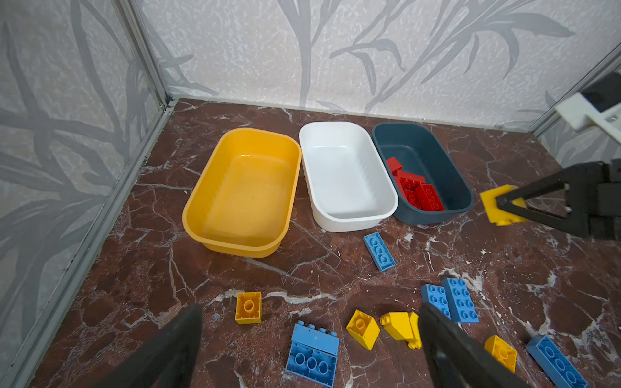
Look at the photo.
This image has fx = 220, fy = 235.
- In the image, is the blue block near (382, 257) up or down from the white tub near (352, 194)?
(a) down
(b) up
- a
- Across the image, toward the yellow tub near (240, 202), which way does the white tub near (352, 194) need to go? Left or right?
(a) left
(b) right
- a
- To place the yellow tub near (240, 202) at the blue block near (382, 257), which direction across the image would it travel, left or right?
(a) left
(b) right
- b
